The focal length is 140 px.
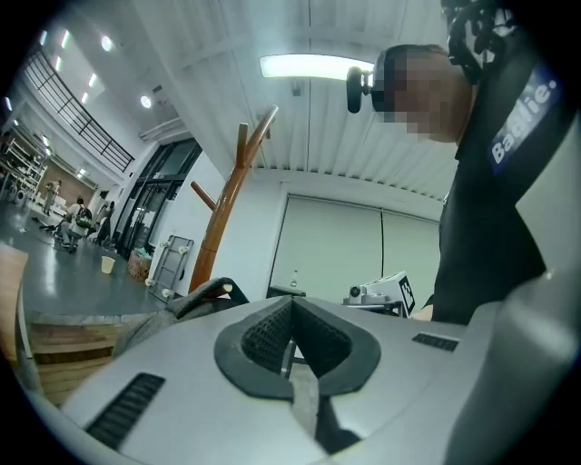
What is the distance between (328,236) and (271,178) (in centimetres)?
144.0

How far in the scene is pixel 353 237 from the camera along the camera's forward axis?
2.15m

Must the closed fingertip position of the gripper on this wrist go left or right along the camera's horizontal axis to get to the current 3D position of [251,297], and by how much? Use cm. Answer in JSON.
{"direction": "left", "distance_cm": 57.6}

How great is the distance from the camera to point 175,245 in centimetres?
200.2

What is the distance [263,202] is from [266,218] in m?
0.33

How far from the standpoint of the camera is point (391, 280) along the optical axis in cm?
16.1

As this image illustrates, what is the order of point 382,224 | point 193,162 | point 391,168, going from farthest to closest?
1. point 193,162
2. point 382,224
3. point 391,168

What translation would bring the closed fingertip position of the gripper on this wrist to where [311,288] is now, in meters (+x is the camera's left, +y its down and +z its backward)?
(-0.303, 0.798, -1.819)

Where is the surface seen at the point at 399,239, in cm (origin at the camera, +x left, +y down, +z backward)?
(-195.3, 14.9, -207.6)

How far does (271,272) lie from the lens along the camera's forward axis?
6.722 ft

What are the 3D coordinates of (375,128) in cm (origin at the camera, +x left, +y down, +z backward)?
(-103.3, -125.6, -128.6)

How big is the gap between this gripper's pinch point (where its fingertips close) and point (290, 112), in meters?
1.94

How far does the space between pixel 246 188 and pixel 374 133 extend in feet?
7.32

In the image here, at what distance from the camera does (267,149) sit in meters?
1.98

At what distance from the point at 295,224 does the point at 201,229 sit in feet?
5.42

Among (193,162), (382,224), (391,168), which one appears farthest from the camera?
(193,162)

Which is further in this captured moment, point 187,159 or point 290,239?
point 187,159

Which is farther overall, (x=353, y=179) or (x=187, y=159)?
(x=187, y=159)

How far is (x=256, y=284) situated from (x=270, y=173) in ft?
6.28

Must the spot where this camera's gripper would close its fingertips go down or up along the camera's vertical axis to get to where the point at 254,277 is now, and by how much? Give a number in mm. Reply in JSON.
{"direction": "down", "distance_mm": 626}

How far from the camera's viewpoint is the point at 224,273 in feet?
6.35

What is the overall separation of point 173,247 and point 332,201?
117.42 inches

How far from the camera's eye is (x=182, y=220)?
7.383ft

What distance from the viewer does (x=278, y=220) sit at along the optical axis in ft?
7.25

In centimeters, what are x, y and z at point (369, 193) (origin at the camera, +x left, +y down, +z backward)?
(-139.5, -65.7, -218.1)

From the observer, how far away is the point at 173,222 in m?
2.24

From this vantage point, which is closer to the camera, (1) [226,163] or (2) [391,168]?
(2) [391,168]
